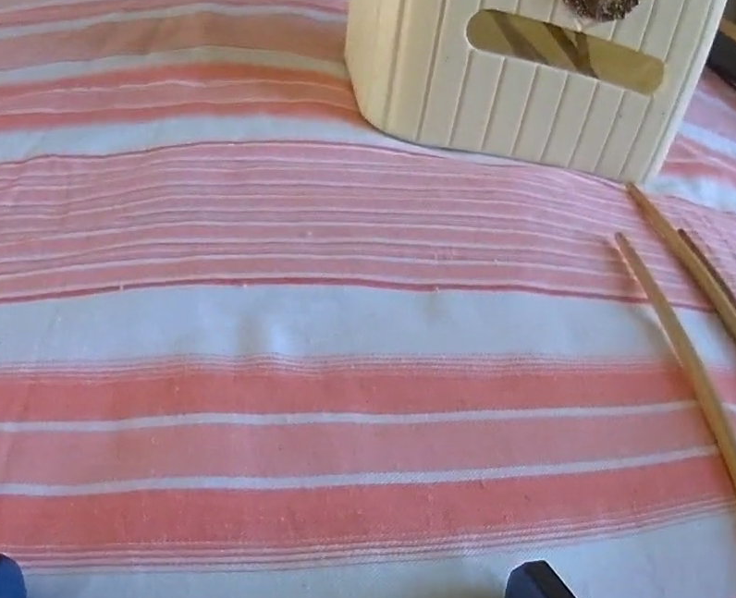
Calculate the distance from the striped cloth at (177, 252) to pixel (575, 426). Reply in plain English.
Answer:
The estimated distance from pixel (575, 426) to the striped cloth at (177, 252) is 124 mm.
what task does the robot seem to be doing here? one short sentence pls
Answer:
It looks like it's picking up thin wooden sticks, probably to put them in the cream container.
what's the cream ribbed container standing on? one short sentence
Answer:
The cream ribbed container is standing on a pink, red and white striped cloth.
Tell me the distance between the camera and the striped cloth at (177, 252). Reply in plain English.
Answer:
The striped cloth at (177, 252) sits 165 mm from the camera.
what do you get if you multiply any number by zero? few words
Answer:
always zero
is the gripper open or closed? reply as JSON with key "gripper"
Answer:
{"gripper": "open"}
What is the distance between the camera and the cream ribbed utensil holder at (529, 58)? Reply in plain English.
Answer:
The cream ribbed utensil holder at (529, 58) sits 217 mm from the camera.
